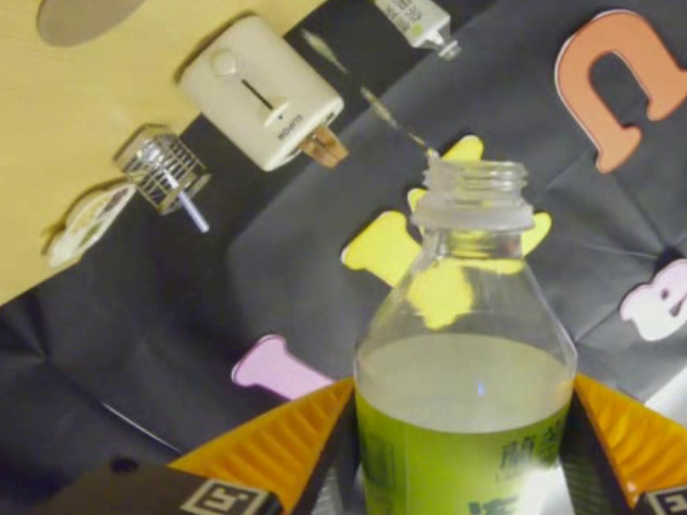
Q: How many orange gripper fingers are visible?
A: Two.
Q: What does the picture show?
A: It shows a gripper at a green-labeled bottle above a black sheet scattered with colorful shapes and small objects.
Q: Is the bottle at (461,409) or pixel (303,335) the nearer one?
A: bottle at (461,409)
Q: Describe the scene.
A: A gripper with orange and black fingers is around an uncapped clear bottle with a green label. Behind it, colorful letter-like shapes lie on a wrinkled black sheet. A cream toaster-like object, a small wire item and other small things sit near the edge of a pale wooden surface.
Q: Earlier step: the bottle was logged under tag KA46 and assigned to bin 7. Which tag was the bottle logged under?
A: The bottle was logged under tag KA46.
